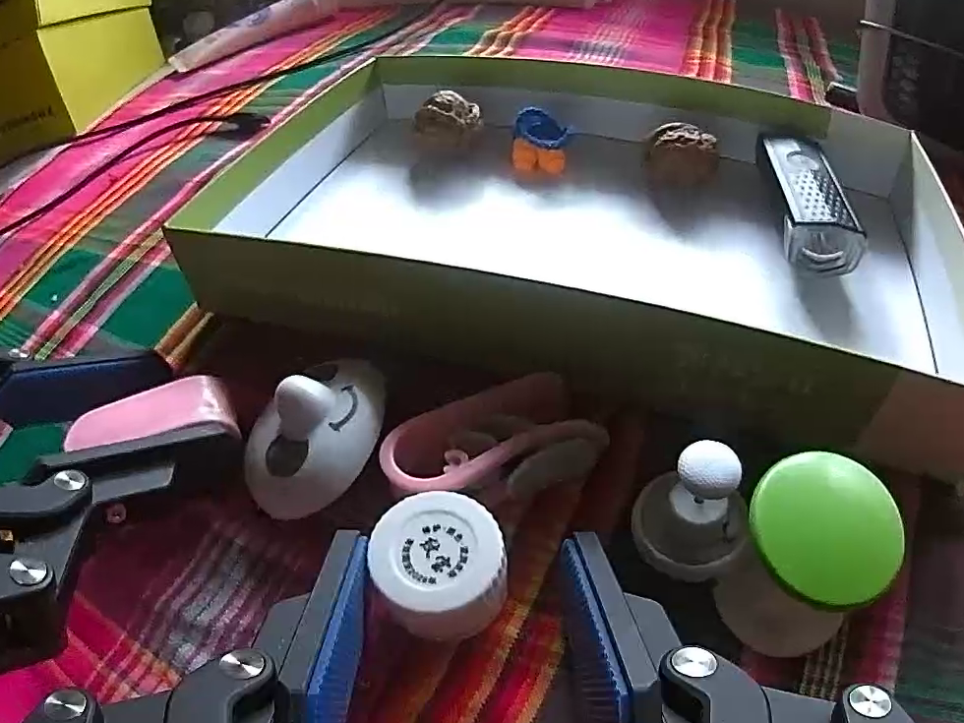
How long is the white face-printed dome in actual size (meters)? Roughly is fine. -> 0.04 meters
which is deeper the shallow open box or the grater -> The grater
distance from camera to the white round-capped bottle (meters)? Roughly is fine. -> 0.11 meters
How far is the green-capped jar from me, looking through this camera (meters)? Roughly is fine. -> 0.09 meters
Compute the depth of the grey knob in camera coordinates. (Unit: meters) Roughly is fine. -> 0.11 meters
